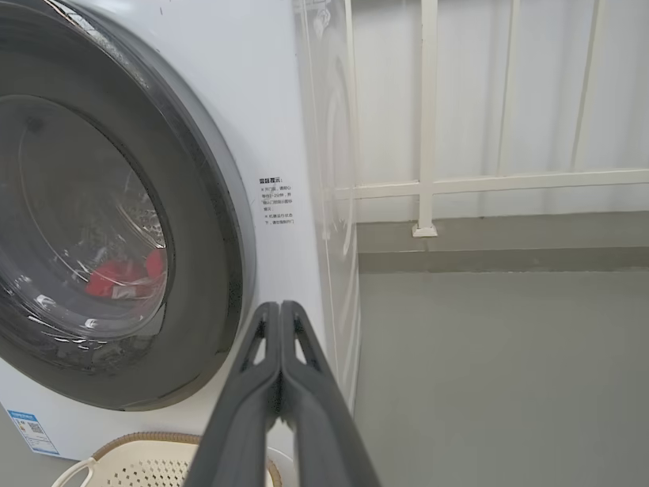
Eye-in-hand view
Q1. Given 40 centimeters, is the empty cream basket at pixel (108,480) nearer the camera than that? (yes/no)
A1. No.

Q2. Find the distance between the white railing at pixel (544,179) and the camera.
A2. Estimated at 128 centimeters.

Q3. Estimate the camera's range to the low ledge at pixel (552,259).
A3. 122 centimeters or so.

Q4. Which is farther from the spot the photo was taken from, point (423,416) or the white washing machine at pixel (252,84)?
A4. Point (423,416) sits farther back.

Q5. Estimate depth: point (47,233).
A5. Approximately 53 centimeters.

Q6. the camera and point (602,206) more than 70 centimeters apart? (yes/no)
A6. Yes.

